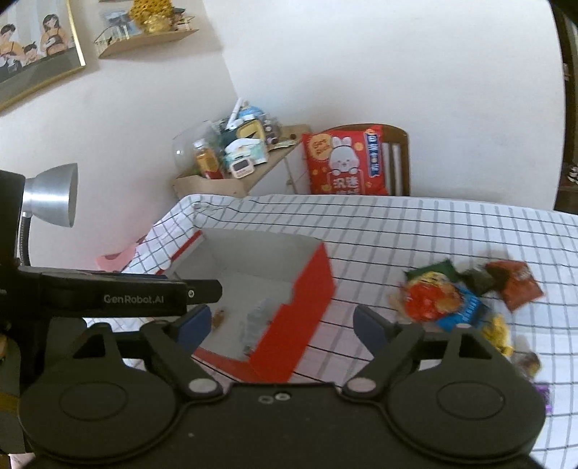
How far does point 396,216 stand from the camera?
547 mm

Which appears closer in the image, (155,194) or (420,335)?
(420,335)

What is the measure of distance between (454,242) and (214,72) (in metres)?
1.233

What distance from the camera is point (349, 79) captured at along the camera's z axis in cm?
96.5

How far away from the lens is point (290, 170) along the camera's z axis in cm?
106.6

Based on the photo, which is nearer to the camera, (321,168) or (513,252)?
(513,252)

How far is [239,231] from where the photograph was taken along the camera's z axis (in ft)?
1.557

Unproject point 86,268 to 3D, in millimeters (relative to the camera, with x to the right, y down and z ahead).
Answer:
(-627, 70, 684)

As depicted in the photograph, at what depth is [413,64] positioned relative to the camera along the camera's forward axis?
80.0cm

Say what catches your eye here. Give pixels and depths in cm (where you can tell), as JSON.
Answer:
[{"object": "silver lamp", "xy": [50, 194]}, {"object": "clear packet", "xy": [255, 323]}, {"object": "small brown snack", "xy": [219, 318], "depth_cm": 45.7}, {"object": "red cardboard box", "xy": [307, 299], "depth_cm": 35.7}]

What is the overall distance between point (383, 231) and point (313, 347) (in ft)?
0.930

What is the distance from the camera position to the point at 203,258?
53.6 centimetres

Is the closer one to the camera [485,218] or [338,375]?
[338,375]

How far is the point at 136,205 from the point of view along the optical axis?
2.736ft

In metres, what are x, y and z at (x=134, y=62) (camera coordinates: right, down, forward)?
(-0.558, -0.688, 0.713)

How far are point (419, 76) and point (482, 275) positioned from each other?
91.6 cm

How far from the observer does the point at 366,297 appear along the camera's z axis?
1.338ft

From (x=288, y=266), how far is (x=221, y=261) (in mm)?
171
